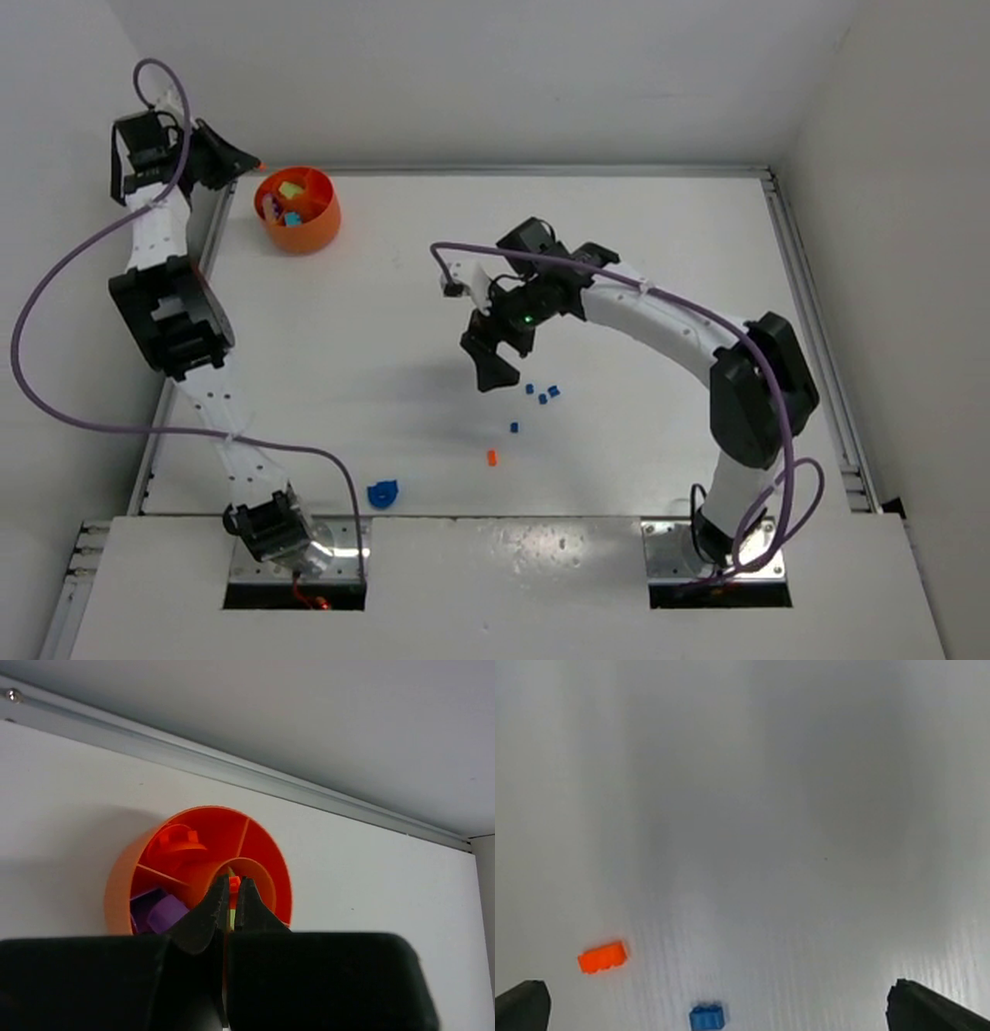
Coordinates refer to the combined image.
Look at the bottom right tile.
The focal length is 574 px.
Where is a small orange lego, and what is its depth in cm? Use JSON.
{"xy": [602, 957], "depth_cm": 29.6}
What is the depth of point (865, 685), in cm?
25.0
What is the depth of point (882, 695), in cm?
24.9
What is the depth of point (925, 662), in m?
0.243
